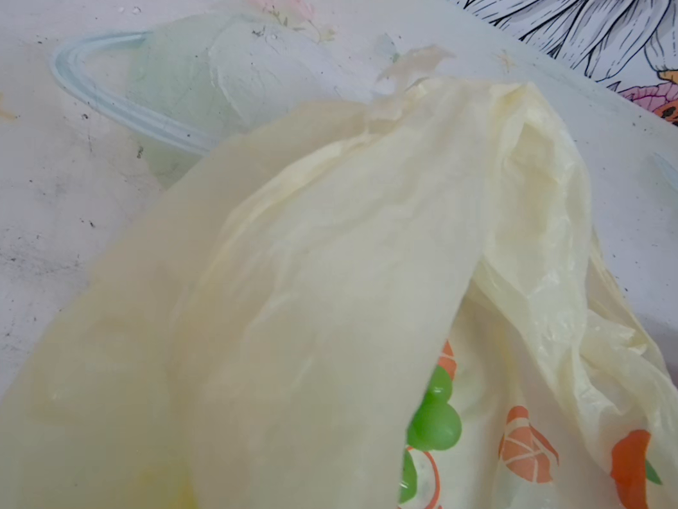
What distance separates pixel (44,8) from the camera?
24.5 centimeters or so.
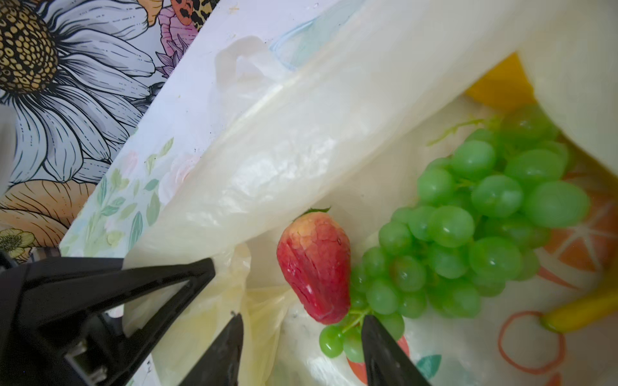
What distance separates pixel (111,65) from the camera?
34.6 centimeters or so.
